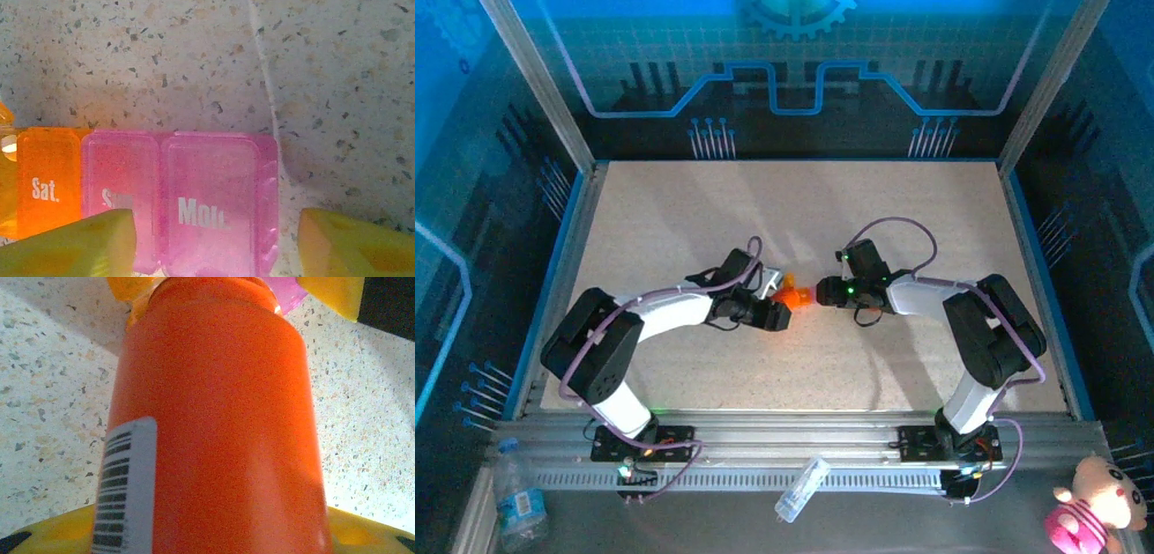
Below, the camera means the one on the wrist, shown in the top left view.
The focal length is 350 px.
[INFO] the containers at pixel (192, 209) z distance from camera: 4 inches
